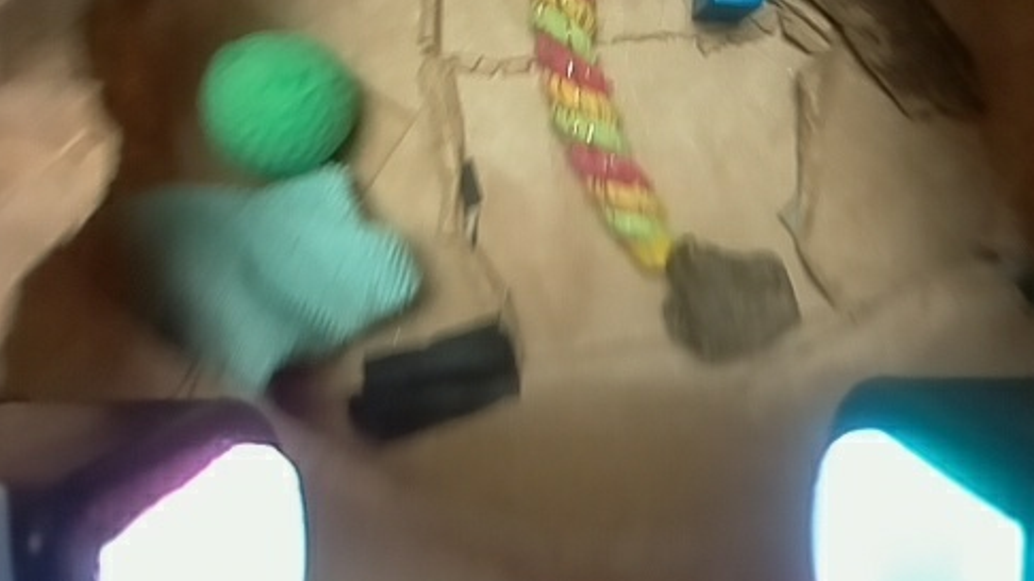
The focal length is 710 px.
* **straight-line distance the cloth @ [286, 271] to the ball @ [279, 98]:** 47 mm
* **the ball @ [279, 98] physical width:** 44 mm
